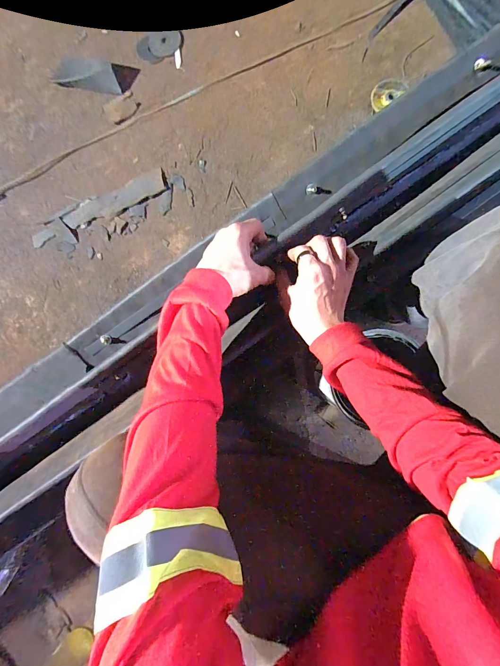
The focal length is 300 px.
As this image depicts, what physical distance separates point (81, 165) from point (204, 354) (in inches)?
30.40

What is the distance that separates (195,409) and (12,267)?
0.81 m

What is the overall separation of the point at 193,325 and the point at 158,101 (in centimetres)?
77.1

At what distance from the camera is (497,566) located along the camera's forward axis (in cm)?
22.3

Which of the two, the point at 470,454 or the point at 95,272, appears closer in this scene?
the point at 470,454

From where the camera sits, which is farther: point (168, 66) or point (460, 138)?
point (168, 66)

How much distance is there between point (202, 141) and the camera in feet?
2.47

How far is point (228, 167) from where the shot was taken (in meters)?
0.74

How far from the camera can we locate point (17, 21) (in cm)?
81.6

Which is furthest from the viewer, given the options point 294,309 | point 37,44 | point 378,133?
point 37,44

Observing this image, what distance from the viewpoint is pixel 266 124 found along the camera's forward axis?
0.75 metres

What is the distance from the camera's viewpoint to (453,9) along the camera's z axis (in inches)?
27.72

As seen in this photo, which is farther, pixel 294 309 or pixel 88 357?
pixel 88 357

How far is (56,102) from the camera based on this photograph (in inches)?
31.58

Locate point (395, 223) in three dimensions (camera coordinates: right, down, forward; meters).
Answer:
(0.195, -0.147, 0.403)

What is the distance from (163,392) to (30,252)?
0.77 metres

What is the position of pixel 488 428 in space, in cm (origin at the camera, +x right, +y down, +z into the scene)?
(23.1, 9.2, 29.1)

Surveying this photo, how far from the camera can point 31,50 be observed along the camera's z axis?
811 mm

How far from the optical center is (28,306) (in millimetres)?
777

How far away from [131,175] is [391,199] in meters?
0.64

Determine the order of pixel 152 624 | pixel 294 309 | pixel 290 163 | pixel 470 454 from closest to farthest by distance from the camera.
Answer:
pixel 152 624, pixel 470 454, pixel 294 309, pixel 290 163

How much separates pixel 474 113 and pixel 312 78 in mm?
511

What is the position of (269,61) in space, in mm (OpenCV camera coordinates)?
(49, -680, 754)
